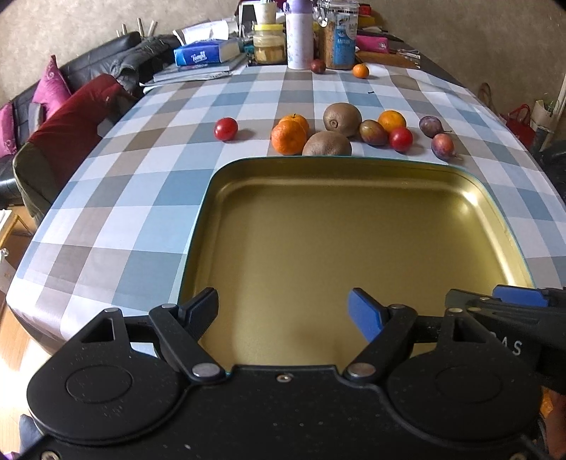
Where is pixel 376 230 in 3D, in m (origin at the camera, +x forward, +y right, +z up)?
(0.252, 0.092, 0.001)

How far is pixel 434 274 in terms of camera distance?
21.8 centimetres

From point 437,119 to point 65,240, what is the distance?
22.81 inches

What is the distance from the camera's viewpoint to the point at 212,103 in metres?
0.460

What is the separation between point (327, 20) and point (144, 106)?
468mm

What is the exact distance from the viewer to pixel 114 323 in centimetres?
7.5

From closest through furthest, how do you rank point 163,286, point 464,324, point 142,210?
point 464,324
point 163,286
point 142,210

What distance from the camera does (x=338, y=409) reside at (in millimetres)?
47

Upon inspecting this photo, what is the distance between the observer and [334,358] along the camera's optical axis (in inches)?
7.13

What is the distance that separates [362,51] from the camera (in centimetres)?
65.6

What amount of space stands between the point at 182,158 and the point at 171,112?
188mm

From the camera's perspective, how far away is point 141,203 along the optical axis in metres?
0.295

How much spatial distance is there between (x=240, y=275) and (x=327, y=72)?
0.555 metres

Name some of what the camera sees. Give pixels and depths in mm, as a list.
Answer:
- small orange (360, 70): 512 mm
- shallow gold tin tray (226, 198): 281 mm
- tissue pack (205, 53): 580 mm
- white bottle (300, 38): 505 mm

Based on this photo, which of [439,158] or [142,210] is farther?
[439,158]

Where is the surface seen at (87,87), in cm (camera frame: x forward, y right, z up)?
(46.9, -52.1, 37.7)

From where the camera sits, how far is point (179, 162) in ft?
1.124

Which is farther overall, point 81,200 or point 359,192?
point 81,200
